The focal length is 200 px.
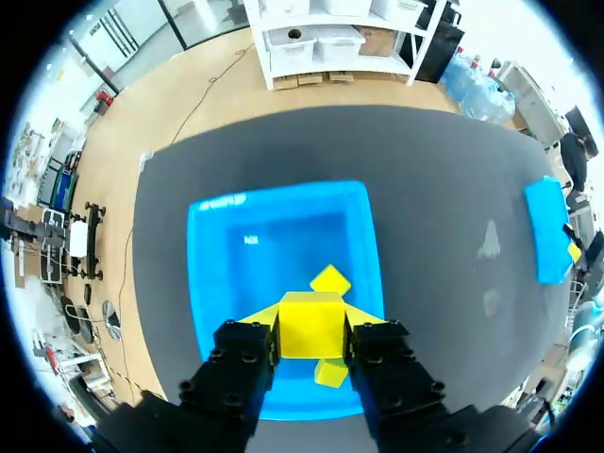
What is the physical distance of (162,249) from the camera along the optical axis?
0.227 meters

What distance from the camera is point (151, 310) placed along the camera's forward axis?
21.1 centimetres

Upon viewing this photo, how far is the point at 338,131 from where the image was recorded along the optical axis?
255 mm

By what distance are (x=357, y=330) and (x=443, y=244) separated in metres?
0.213

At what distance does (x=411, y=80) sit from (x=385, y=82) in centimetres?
22.2

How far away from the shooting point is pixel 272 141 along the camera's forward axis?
25.2 cm

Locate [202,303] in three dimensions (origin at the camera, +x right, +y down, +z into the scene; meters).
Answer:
(-0.103, 0.069, 0.159)

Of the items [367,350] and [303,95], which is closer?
[367,350]

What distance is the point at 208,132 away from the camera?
260 millimetres

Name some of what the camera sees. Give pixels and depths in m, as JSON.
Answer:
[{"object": "yellow cube", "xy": [310, 316], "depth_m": 0.099}]

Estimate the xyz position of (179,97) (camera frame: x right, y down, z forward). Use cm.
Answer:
(-117.8, -119.5, 118.5)

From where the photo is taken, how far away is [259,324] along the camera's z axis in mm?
88

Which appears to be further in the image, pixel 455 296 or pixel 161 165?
pixel 161 165

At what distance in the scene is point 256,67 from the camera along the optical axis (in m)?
1.201

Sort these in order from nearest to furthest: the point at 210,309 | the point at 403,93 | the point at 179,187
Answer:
the point at 210,309
the point at 179,187
the point at 403,93

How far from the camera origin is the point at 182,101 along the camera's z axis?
1.172 metres

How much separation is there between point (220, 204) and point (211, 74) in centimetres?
194.2

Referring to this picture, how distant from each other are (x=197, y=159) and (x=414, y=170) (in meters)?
0.318
